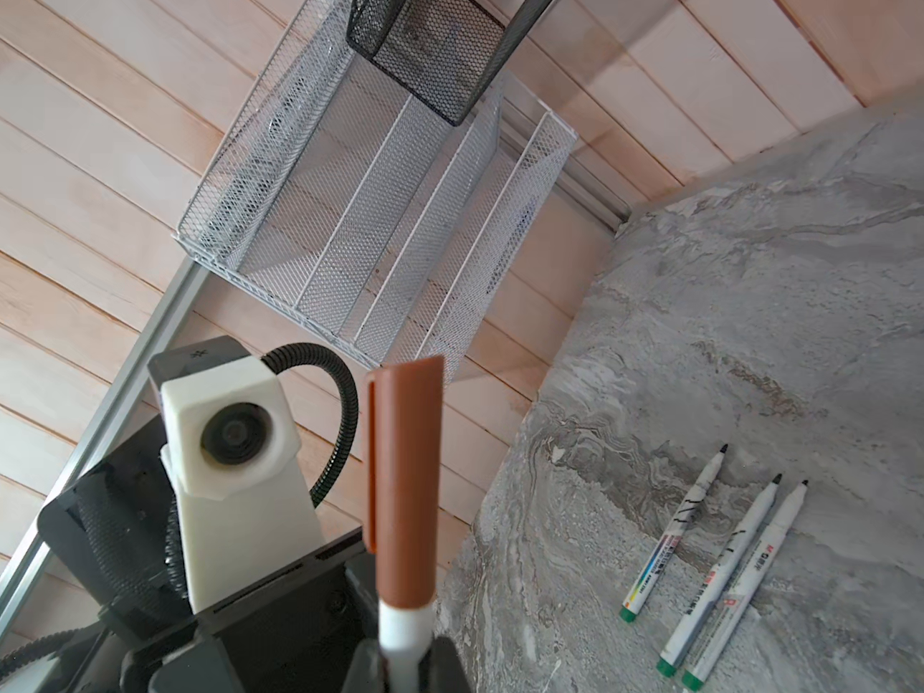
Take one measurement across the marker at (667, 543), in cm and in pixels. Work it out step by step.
Actual size ≈ 13.9 cm
Endpoints: (624, 619), (725, 444)
Size in pixels = √((725 − 624)² + (619 − 444)²) = 202 px
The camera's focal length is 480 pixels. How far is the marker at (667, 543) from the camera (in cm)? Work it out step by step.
Depth = focal length × actual size / size in pixels = 480 × 13.9 / 202 = 33.0 cm
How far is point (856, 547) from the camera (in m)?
0.25
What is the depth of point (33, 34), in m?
0.53
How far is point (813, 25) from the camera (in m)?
0.39
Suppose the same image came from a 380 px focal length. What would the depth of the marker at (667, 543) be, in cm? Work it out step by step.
Depth = focal length × actual size / size in pixels = 380 × 13.9 / 202 = 26.1 cm
